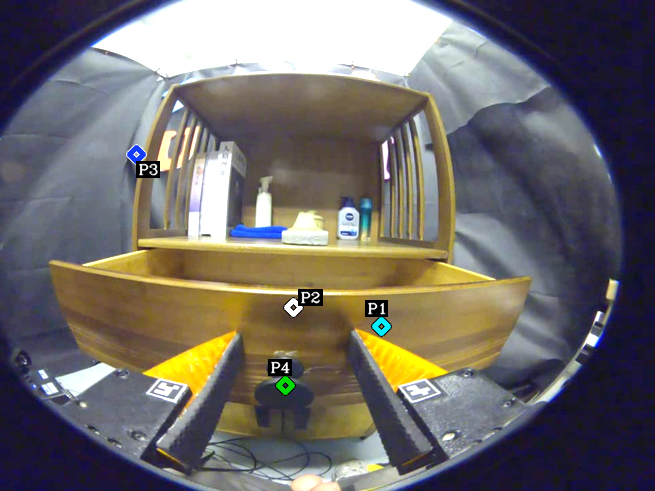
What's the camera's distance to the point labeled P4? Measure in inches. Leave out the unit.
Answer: 4
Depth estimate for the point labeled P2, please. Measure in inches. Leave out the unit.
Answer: 5
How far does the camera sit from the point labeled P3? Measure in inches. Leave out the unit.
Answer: 29
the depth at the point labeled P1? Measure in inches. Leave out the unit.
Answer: 6
